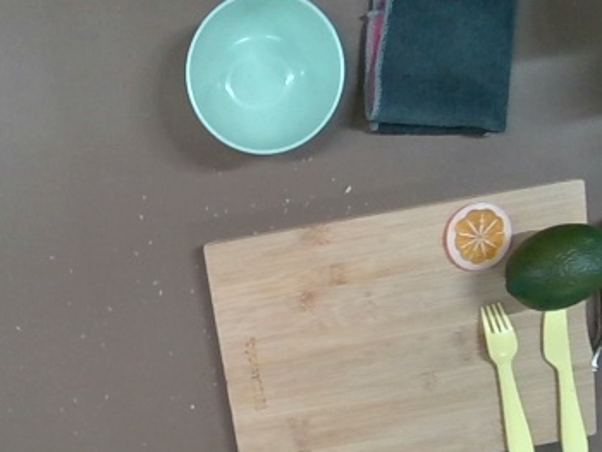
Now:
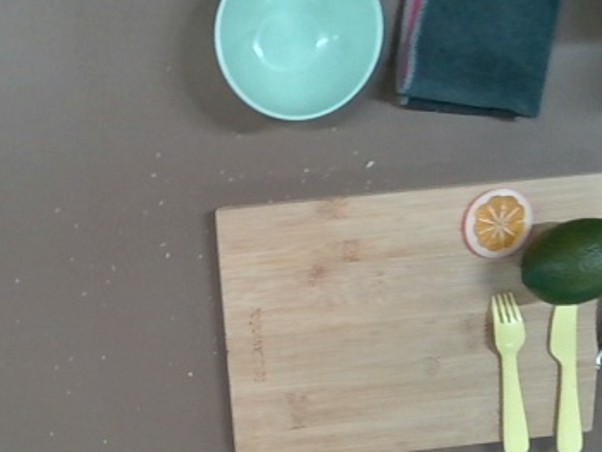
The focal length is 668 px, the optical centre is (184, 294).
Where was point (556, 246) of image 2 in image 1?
[535, 254]
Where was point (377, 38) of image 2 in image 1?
[340, 71]
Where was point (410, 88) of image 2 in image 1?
[378, 114]
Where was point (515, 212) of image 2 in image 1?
[493, 224]
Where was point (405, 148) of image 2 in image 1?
[380, 172]
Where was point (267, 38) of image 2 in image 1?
[237, 80]
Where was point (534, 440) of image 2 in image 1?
[539, 448]
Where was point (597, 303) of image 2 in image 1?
[586, 306]
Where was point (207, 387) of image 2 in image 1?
[210, 418]
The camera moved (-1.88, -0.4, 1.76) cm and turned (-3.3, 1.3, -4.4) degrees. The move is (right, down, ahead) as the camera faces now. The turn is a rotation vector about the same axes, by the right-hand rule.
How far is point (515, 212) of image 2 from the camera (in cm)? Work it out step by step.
Same point in image 1: (493, 224)
Lens distortion: small
Without the rotation = (493, 224) rotated by (3.3, -1.3, 4.4) degrees = (483, 209)
Shift in x = 483 - 515 = -32 px
Pixels from centre = 483 - 184 = 299 px
Depth = (focal length · move right - pixels from centre · move ahead) / shift = (668 · (-1.88) - 299 · 1.76) / (-32) = (-1255.84 - 526.24) / (-32) = -1782.08 / (-32) = 55.7 cm
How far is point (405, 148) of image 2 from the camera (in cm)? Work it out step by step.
Same point in image 1: (380, 172)
Lens distortion: small
Without the rotation = (380, 172) rotated by (3.3, -1.3, 4.4) degrees = (376, 148)
Shift in x = 376 - 405 = -29 px
Pixels from centre = 376 - 184 = 192 px
Depth = (focal length · move right - pixels from centre · move ahead) / shift = (668 · (-1.88) - 192 · 1.76) / (-29) = (-1255.84 - 337.92) / (-29) = -1593.76 / (-29) = 55.0 cm
